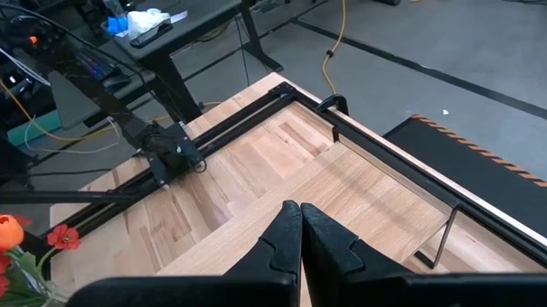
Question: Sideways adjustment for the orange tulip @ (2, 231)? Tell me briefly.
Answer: 30.6 cm to the left, roughly.

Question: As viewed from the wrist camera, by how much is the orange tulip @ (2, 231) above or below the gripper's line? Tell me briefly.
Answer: 12.4 cm down in the tool frame.

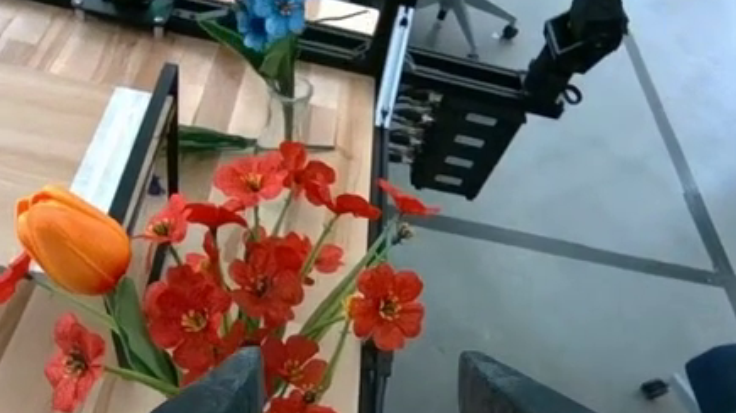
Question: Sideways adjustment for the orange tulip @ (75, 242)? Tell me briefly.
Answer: 9.7 cm to the left, roughly.

